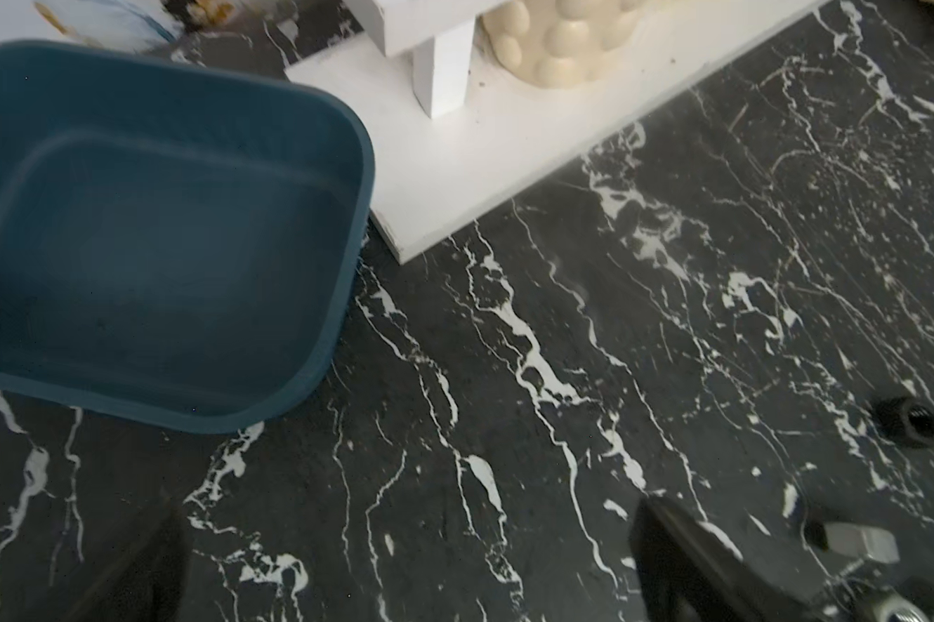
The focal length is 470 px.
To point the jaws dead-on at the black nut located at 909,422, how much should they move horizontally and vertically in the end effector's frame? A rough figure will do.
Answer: right by 10 inches, down by 4 inches
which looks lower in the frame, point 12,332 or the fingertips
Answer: the fingertips
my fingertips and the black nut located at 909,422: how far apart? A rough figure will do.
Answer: 12 inches
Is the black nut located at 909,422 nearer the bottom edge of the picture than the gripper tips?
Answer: no
